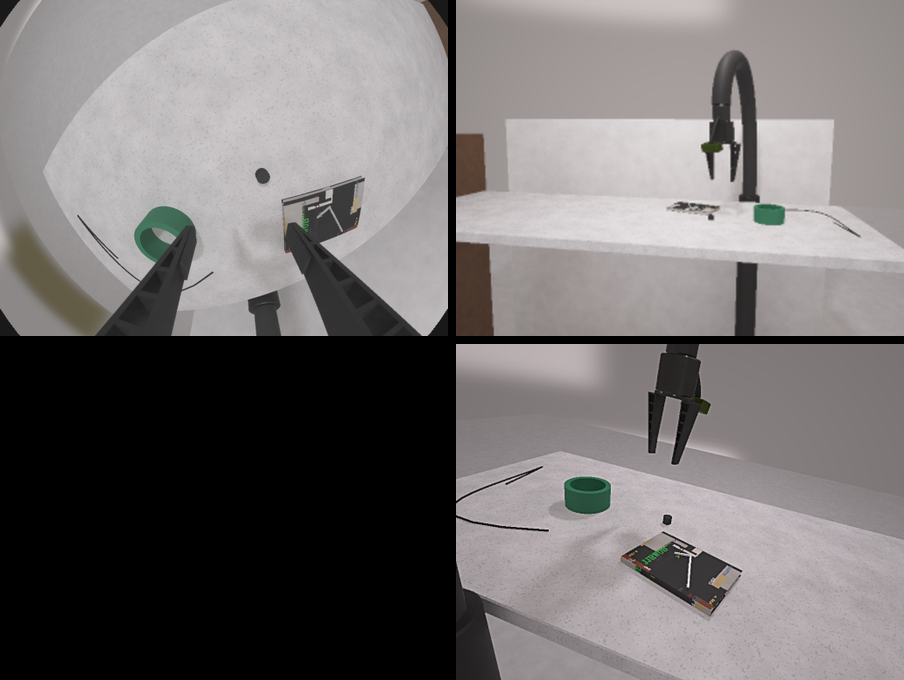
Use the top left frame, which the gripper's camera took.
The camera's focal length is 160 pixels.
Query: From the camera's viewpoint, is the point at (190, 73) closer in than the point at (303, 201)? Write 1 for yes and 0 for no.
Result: 1
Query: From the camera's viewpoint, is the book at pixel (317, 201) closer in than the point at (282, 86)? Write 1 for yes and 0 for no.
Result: 0
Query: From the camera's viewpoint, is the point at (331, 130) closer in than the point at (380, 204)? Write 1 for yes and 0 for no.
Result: 1
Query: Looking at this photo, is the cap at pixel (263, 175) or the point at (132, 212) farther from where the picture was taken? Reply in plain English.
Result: Out of the cap at pixel (263, 175) and the point at (132, 212), the one further from the camera is the point at (132, 212).
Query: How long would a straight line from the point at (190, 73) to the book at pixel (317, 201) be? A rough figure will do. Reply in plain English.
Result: The Euclidean distance from the point at (190, 73) to the book at pixel (317, 201) measures 28cm.
